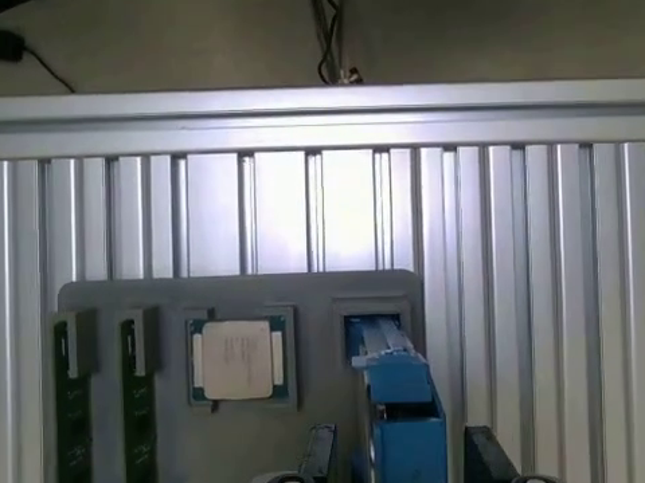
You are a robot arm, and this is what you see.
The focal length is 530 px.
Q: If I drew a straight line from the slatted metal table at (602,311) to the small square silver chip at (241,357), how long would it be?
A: 20.6 centimetres
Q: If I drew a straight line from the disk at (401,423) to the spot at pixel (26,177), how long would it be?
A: 27.8 centimetres
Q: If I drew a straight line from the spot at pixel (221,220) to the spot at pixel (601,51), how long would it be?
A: 112.9 centimetres
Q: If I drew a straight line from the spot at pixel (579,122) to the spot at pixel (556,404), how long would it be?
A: 16.5 centimetres
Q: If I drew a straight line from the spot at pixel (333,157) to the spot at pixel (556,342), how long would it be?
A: 16.8 centimetres
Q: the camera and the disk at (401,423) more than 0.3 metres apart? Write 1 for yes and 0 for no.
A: 0
